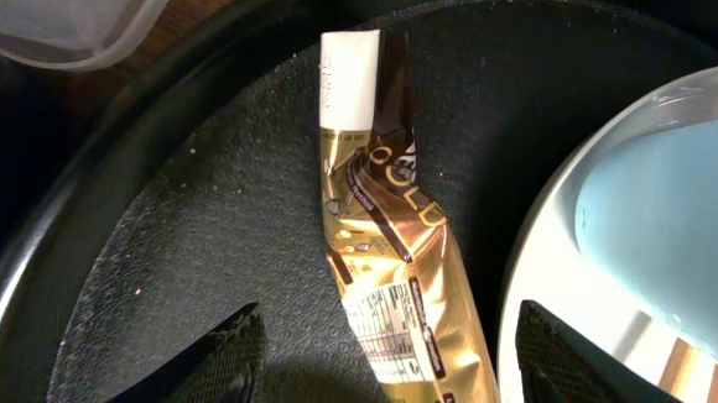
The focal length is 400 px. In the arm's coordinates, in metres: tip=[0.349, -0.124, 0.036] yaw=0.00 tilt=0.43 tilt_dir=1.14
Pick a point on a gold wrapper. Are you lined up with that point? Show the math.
Gold wrapper: at (395, 260)
Spot straight below the gripper: (373, 286)
Offset right in the picture ≈ 0.006 m
Offset up in the picture ≈ 0.009 m
Picture right, in the arm's axes = (cos(yaw), sin(yaw)) = (cos(0.00), sin(0.00)) = (1.000, 0.000)
Picture up, in the arm's axes = (-sin(yaw), cos(yaw)) = (0.000, 1.000)
Move = offset right × picture right + offset up × picture up = 0.006 × (1.000, 0.000) + 0.009 × (0.000, 1.000) = (0.006, 0.009) m
New position = tip + move = (0.349, -0.124) + (0.006, 0.009) = (0.355, -0.115) m
Length of the move = √(0.006² + 0.009²) = 0.011 m
Lined up (within 0.02 m)? 0.011 < 0.02, so yes
